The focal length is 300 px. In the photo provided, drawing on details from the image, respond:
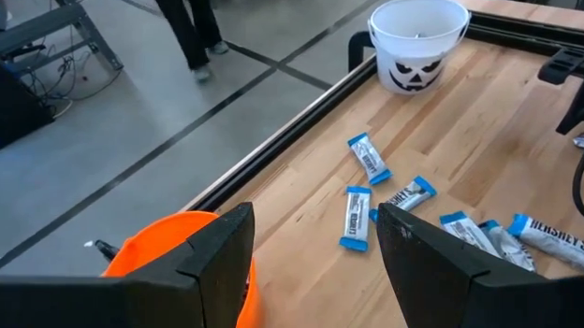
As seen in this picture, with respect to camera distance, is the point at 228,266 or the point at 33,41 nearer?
the point at 228,266

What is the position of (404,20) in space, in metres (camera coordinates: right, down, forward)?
(0.202, -0.259, 0.543)

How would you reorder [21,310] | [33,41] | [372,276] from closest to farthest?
[21,310], [372,276], [33,41]

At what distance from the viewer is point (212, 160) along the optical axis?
1.748 metres

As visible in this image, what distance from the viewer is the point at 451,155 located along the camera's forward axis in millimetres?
444

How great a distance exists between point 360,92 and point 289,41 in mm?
2098

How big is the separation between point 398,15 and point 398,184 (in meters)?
0.317

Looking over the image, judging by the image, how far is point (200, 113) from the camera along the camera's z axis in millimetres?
2054

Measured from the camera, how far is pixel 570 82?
498 mm

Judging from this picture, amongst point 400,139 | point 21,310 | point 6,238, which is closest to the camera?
point 21,310

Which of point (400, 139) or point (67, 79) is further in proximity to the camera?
point (67, 79)

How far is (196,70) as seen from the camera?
2347 mm

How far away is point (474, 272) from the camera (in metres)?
0.061

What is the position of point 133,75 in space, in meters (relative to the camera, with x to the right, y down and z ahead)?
(-1.351, -0.756, 2.561)

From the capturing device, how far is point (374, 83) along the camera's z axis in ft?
1.903

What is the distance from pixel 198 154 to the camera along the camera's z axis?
1.797 meters

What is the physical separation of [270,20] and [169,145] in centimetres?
161.3

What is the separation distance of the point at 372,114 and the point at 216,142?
144.1cm

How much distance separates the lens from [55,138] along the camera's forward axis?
7.080ft

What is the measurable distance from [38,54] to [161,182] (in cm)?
173.8

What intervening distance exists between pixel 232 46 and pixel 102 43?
109.9 centimetres

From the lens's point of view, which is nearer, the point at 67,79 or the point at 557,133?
the point at 557,133

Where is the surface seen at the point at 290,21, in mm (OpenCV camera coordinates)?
(-14, -1284, 2715)
